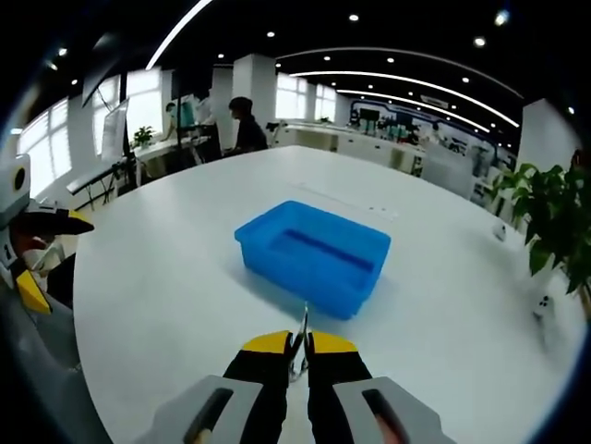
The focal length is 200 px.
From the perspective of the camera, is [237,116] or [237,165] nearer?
[237,165]

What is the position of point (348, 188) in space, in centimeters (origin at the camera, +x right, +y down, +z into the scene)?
(14.2, -13.4, 52.7)

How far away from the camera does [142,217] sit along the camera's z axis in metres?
0.345

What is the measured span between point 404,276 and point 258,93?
4180 millimetres

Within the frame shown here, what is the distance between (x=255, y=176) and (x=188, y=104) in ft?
4.572

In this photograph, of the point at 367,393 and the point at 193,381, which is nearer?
the point at 367,393

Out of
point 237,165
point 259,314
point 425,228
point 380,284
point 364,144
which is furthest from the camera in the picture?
point 364,144

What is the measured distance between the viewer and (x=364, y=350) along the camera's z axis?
16.4cm

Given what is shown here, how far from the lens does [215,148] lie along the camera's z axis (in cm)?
205.3

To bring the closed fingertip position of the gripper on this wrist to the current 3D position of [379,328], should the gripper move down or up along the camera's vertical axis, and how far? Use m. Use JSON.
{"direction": "down", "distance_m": 0.041}

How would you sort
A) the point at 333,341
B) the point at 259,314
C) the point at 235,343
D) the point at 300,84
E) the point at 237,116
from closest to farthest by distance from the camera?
the point at 333,341 → the point at 235,343 → the point at 259,314 → the point at 237,116 → the point at 300,84

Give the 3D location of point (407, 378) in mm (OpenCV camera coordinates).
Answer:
(108, 141, 132)

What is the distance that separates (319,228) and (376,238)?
0.086m

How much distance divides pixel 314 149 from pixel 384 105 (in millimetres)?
5000

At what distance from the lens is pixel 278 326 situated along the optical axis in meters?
0.186

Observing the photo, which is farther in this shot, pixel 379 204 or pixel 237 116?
pixel 237 116

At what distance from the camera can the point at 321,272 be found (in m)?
0.251

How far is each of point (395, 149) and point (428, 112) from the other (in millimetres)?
3502

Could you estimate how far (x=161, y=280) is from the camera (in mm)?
214

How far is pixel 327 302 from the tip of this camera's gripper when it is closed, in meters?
0.075

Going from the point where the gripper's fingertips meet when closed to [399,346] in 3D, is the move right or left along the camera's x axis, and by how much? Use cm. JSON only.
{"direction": "right", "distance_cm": 10.5}

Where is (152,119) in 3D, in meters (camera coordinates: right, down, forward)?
(-3.077, -2.458, 2.713)

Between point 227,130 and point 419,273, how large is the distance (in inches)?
192.39

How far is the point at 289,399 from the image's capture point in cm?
12.3

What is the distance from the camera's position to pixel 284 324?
18.9 centimetres

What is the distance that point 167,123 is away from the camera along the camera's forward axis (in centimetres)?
303.4

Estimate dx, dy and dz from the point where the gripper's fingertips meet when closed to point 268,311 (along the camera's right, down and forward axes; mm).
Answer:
(-37, 20, 75)
